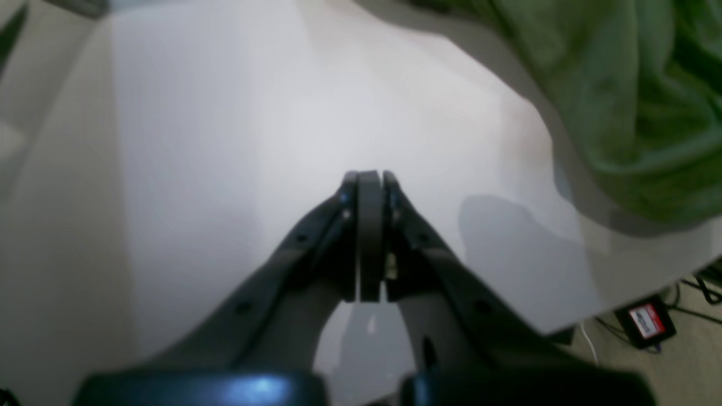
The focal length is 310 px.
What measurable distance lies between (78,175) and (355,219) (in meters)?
0.335

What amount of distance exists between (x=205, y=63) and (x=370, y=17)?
0.441ft

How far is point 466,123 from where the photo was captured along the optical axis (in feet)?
0.604

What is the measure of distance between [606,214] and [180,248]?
0.304m

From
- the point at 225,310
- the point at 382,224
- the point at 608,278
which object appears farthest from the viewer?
the point at 608,278

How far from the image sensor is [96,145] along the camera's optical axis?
28.0 centimetres

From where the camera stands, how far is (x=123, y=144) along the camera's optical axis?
10.59 inches

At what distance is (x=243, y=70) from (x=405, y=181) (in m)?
0.147

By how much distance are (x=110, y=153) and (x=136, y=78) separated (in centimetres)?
7.2

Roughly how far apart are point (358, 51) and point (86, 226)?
305 millimetres

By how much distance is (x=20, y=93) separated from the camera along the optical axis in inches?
12.11

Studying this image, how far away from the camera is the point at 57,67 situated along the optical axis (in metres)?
0.289

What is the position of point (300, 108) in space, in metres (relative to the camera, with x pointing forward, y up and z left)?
(0.216, 0.069, 0.046)

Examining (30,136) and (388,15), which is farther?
(30,136)

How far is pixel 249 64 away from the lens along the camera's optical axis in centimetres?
22.6

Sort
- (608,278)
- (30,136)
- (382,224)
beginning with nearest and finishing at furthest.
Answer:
(382,224) → (608,278) → (30,136)

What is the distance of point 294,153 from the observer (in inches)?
8.64

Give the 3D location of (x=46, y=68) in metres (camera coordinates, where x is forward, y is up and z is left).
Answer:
(0.294, 0.136, 0.315)

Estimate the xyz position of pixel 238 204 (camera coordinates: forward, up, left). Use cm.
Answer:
(23.6, 0.1, 9.9)

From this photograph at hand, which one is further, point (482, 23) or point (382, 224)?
point (482, 23)

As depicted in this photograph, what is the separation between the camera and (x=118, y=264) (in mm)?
282

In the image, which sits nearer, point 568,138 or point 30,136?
point 568,138

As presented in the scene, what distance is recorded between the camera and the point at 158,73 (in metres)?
0.252
